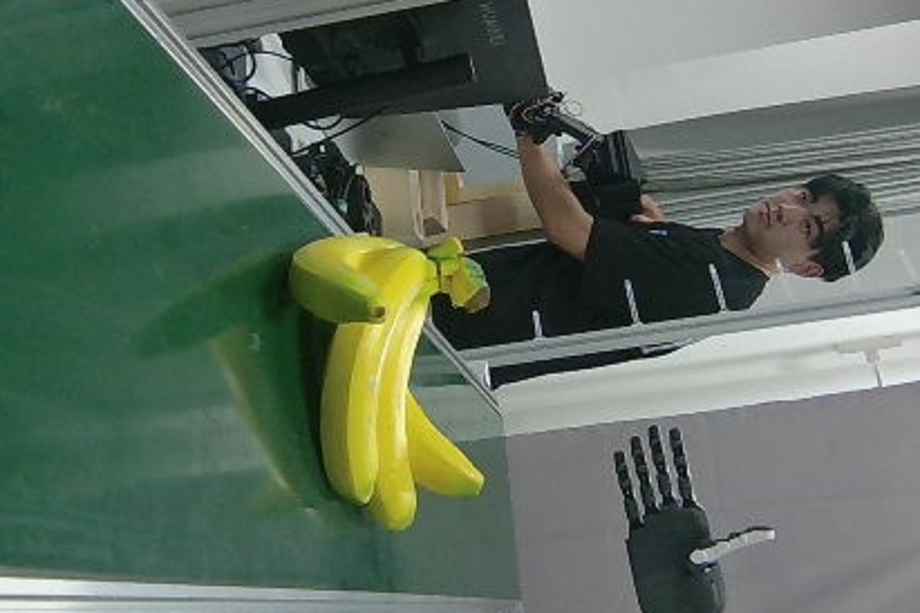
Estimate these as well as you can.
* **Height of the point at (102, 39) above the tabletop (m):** 0.000
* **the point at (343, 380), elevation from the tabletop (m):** 0.021
